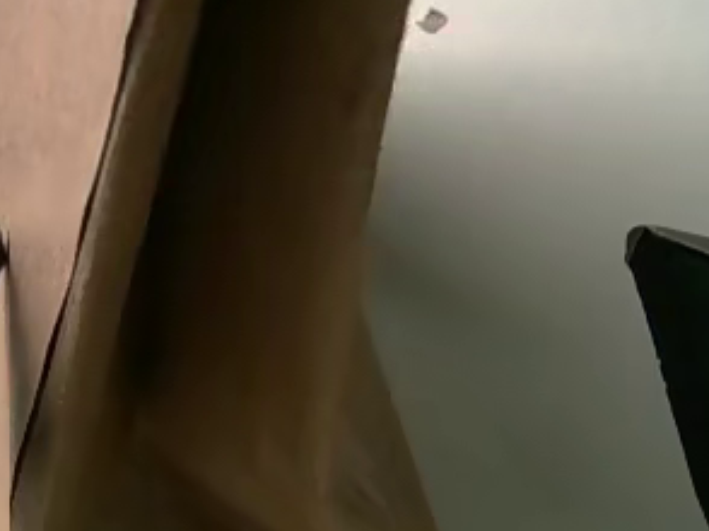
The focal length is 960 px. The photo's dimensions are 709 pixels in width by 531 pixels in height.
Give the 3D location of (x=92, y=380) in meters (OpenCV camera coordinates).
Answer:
(-0.024, 0.010, 0.085)

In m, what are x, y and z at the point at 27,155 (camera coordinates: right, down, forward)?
(-0.031, -0.010, 0.086)

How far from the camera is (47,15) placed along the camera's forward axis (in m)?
0.08

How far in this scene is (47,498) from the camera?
87mm

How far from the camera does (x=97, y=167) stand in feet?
0.24

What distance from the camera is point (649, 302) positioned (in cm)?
10.5

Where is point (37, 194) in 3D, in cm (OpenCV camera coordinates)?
(-2.9, -0.7, 8.6)

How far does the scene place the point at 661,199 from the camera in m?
0.24

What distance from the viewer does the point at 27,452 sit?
88 mm

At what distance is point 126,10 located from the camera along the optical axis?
6.8 centimetres

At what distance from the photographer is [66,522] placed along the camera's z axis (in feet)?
0.29

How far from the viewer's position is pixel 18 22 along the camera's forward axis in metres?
0.09
